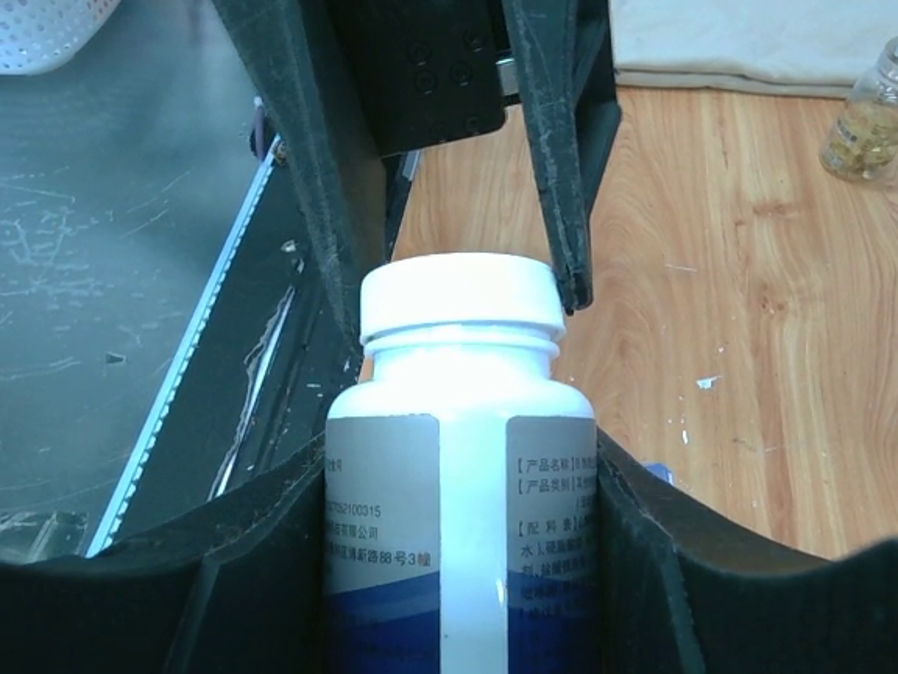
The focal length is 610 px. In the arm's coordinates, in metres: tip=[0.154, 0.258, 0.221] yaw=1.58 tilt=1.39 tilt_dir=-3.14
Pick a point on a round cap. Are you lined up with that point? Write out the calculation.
Round cap: at (441, 289)
Going straight down, the gripper lands at: (468, 436)
Gap right in the picture ≈ -0.003 m
Gap up in the picture ≈ 0.000 m
Picture right, in the arm's axes = (cos(yaw), sin(yaw)) = (cos(1.58), sin(1.58)) = (-0.009, 1.000)
Picture up, in the arm's axes = (-sin(yaw), cos(yaw)) = (-1.000, -0.009)
Move = gap right × picture right + gap up × picture up = -0.003 × (-0.009, 1.000) + 0.000 × (-1.000, -0.009) = (0.000, -0.003) m
Target = tip + move = (0.154, 0.258) + (0.000, -0.003) = (0.154, 0.255) m
Distance to move = √(0.000² + (-0.003)²) = 0.003 m
Lined up (within 0.02 m)? 0.003 < 0.02, so yes
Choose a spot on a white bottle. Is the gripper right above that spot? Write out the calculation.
White bottle: at (462, 571)
Going straight down, the gripper lands at: (468, 436)
Gap right in the picture ≈ 0.001 m
Gap up in the picture ≈ -0.041 m
Picture right, in the arm's axes = (cos(yaw), sin(yaw)) = (cos(1.58), sin(1.58)) = (-0.009, 1.000)
Picture up, in the arm's axes = (-sin(yaw), cos(yaw)) = (-1.000, -0.009)
Move = gap right × picture right + gap up × picture up = 0.001 × (-0.009, 1.000) + (-0.041) × (-1.000, -0.009) = (0.041, 0.001) m
Target = tip + move = (0.154, 0.258) + (0.041, 0.001) = (0.195, 0.259) m
Distance to move = √(0.041² + 0.001²) = 0.041 m
Lined up (within 0.02 m)? 0.041 ≥ 0.02, so no
